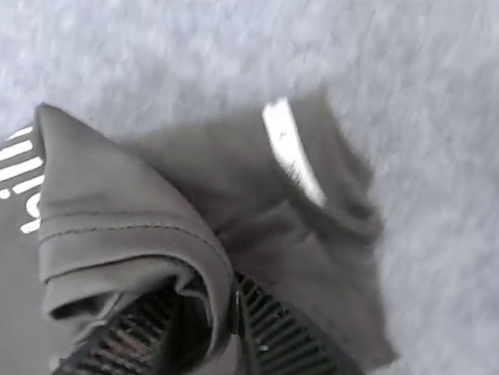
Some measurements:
**Width of the white size label at pixel (278, 116) please. Use m. Use a full sentence.**
The estimated width of the white size label at pixel (278, 116) is 0.013 m.

**What's the real length of the white size label at pixel (278, 116), longest dimension? Use m. Use a full sentence.**
In the real world, the longest dimension of the white size label at pixel (278, 116) is about 0.046 m.

